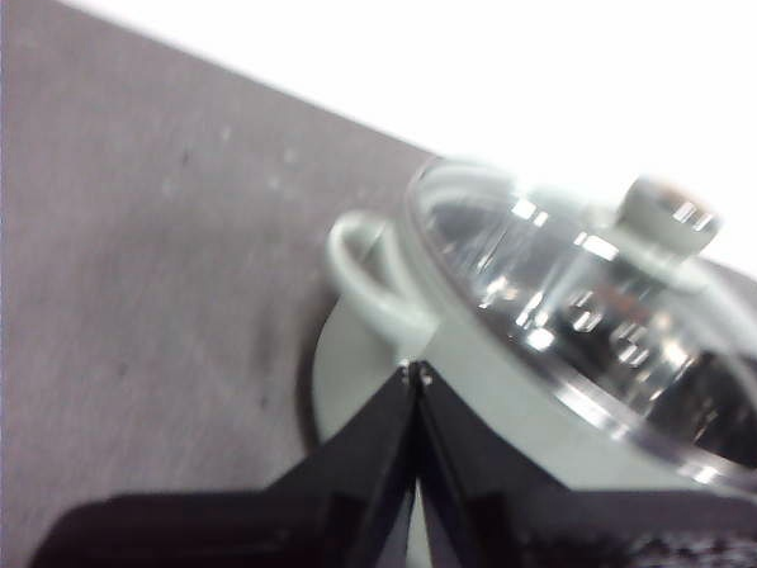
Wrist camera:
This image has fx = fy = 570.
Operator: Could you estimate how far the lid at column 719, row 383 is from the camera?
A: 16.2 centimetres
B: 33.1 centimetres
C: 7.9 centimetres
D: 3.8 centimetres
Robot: B
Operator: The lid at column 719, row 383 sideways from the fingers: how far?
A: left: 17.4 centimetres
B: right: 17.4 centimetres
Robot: B
